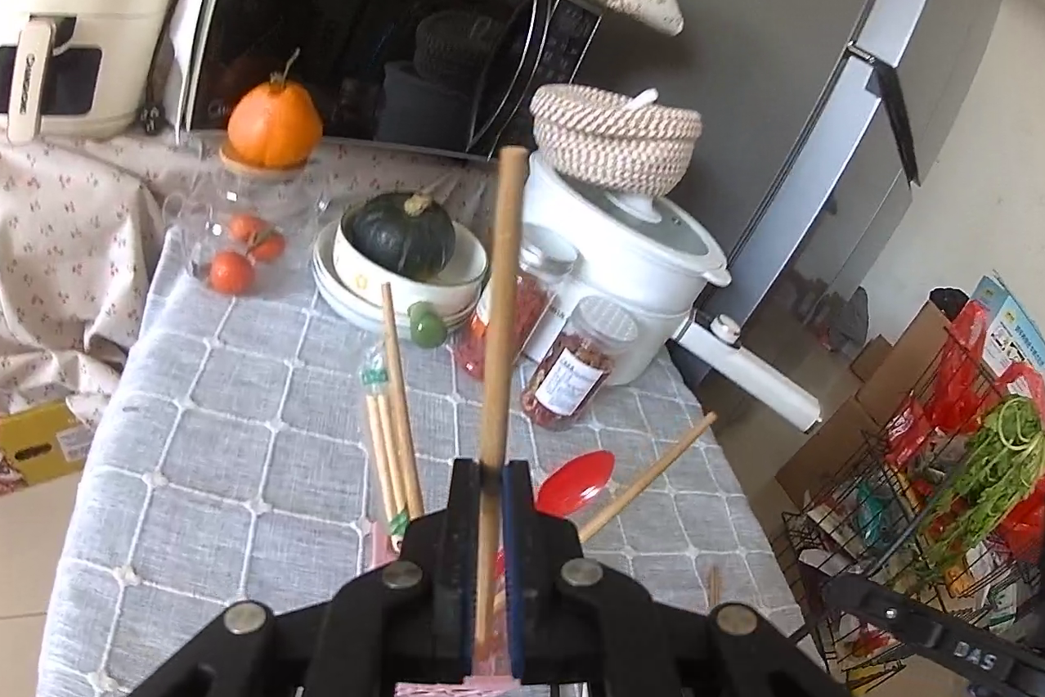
Prompt: Which side of the green squash located at 404,235 would I tap, right or left as seen in the image, to move it closer to the wooden chopstick located at 644,478?
Response: left

Prompt: To widen the gap between the wooden chopstick located at 644,478 and the green squash located at 404,235 by moving only the green squash located at 404,235, should it be shoved left or right in the image?
Response: left

Prompt: In a y-up frame laid over the photo, is the y component of the offset vector from the green squash located at 404,235 toward the wooden chopstick located at 644,478 positive or negative?
Response: negative

Prompt: If someone wrongly assumed the wooden chopstick located at 644,478 and the green squash located at 404,235 were equally far from the camera, would they overestimate or underestimate how big the wooden chopstick located at 644,478 is compared with the green squash located at 404,235?
Response: overestimate

